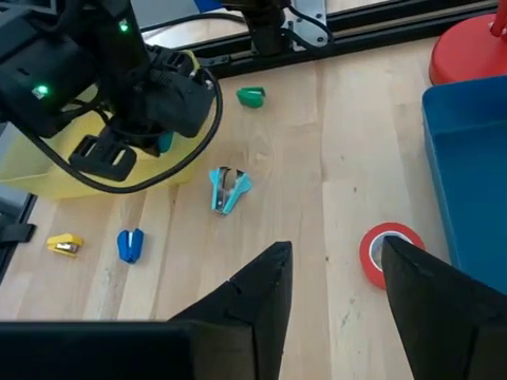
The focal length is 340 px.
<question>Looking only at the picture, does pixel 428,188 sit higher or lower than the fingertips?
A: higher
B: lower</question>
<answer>A</answer>
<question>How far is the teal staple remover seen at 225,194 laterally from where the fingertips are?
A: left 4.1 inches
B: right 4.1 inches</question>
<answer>A</answer>
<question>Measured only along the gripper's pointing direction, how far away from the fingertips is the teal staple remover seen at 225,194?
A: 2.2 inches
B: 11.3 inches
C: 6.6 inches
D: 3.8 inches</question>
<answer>B</answer>
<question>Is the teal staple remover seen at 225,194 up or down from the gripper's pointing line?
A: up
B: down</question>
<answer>B</answer>
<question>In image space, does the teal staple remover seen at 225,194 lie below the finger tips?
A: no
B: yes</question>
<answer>A</answer>
